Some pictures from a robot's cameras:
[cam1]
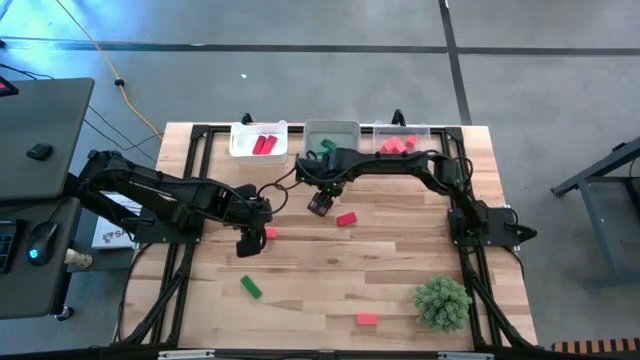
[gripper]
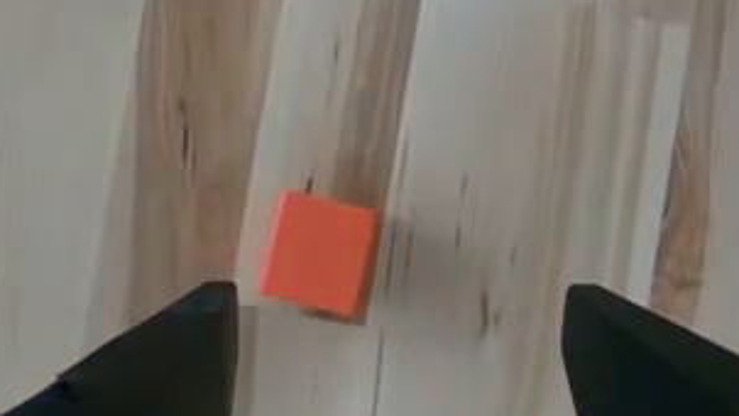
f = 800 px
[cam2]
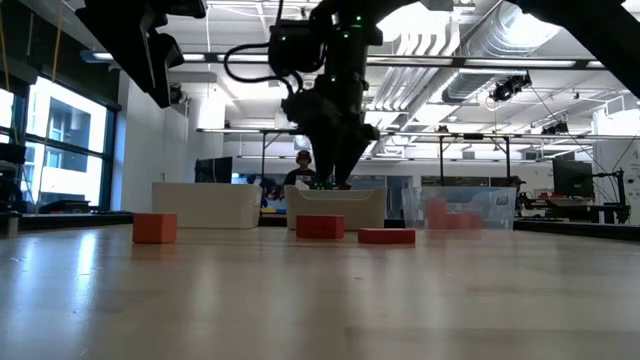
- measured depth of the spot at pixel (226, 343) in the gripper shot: 9.5 cm
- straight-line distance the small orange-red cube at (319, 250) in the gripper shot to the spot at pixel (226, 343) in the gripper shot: 13.1 cm
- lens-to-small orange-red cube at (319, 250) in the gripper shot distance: 22.6 cm
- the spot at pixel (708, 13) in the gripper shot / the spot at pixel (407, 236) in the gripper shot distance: 12.2 cm
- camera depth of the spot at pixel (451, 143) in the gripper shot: 25.6 cm
